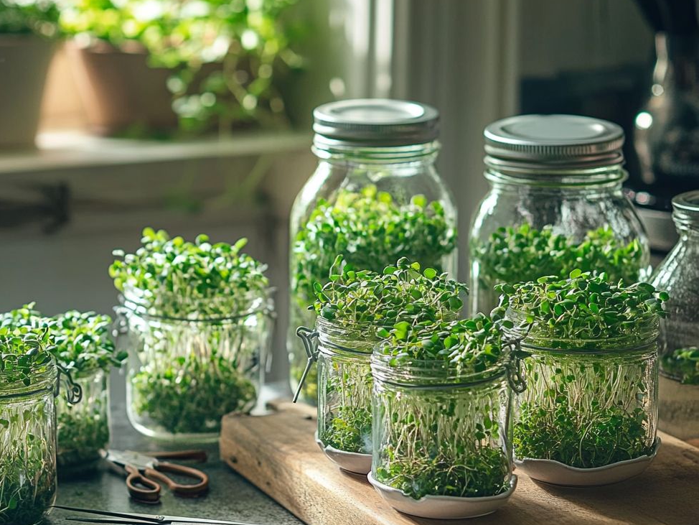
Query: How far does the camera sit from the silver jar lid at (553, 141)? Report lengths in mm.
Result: 1203 mm
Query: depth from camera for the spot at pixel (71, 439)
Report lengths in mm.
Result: 1189 mm
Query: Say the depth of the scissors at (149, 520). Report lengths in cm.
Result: 112.5 cm
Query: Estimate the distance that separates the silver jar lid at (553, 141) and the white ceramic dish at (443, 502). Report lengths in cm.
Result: 28.9 cm
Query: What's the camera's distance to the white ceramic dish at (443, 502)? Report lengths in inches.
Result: 40.9 in
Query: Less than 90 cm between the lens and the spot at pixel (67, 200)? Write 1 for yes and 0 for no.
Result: 0
